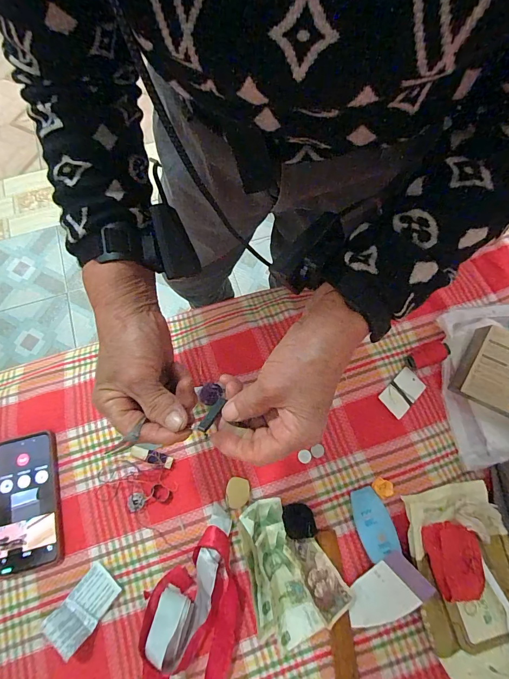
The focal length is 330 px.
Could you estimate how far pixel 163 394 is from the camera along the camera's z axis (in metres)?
0.28

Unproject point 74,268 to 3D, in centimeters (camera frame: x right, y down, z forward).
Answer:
(-67.7, -26.9, 126.2)

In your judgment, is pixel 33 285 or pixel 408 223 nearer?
pixel 408 223

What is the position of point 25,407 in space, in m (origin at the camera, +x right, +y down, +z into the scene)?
(-0.335, 0.100, 0.489)

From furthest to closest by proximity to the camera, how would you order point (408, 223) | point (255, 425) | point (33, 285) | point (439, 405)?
point (33, 285) > point (439, 405) > point (255, 425) > point (408, 223)

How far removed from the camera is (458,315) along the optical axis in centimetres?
50.2

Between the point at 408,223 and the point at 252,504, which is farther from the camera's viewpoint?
the point at 252,504

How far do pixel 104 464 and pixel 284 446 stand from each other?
1.014ft

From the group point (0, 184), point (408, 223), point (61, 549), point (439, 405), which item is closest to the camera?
point (408, 223)

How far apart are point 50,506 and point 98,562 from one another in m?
0.10

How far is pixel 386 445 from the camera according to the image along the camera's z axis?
0.46m

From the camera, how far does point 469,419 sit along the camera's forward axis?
1.551 feet

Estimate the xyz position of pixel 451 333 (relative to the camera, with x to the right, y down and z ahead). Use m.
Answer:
(0.291, -0.009, 0.495)

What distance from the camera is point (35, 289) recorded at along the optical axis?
1224mm

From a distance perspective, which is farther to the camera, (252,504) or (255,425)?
(252,504)

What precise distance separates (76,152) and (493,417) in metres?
0.58

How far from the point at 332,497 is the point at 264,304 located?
301mm

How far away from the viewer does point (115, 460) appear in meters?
0.45

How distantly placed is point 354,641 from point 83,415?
450 millimetres

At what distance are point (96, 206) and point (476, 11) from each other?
0.901ft

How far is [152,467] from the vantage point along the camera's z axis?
0.45 m

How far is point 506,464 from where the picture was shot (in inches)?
17.42

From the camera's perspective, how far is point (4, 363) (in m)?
1.13
